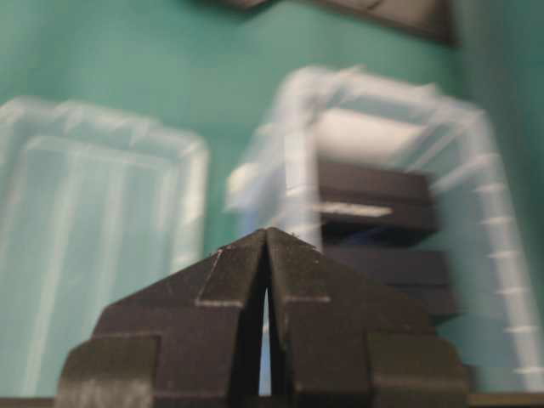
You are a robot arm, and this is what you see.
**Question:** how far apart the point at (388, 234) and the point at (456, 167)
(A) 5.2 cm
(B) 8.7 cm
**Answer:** B

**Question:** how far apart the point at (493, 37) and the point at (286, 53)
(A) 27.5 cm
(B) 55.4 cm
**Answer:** A

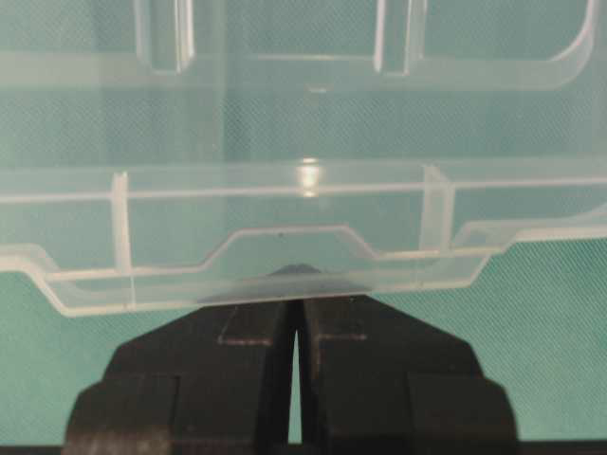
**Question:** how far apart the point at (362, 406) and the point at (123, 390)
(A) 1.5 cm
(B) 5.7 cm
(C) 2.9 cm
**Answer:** C

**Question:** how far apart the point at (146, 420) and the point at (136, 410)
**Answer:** 0.2 cm

